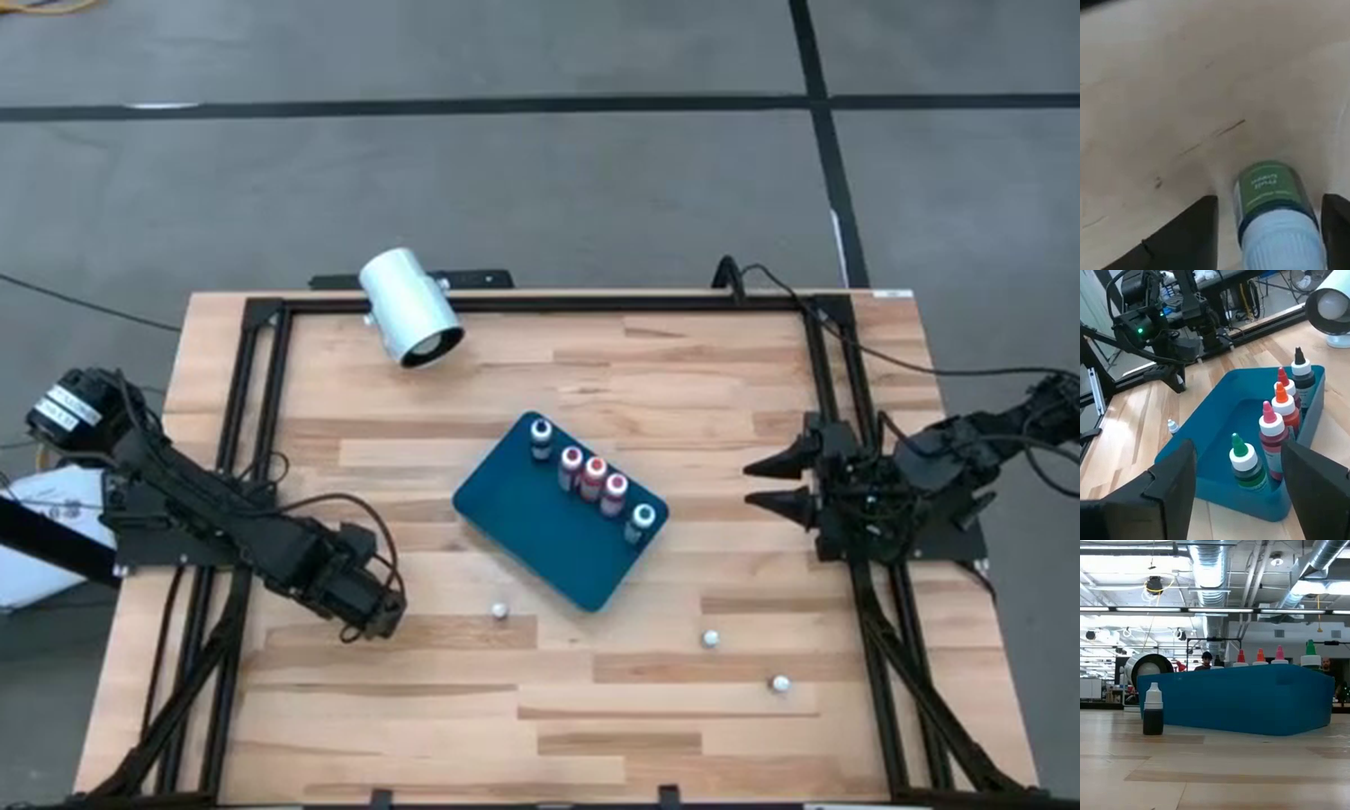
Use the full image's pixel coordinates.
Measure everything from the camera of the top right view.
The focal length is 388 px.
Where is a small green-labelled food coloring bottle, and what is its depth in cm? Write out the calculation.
Position in the image: (1274, 240)
Opposite edges: (1242, 262), (1324, 244)
Size in the image = sqrt((1324 - 1242)^2 + (262 - 244)^2) = 84 px
Physical size ≈ 1.8 cm
Distance from the camera = focal length * physical size / size in the image = 388 * 1.8 / 84 = 8.3 cm
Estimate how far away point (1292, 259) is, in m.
0.077
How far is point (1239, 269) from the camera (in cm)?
12.6
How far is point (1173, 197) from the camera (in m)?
0.114
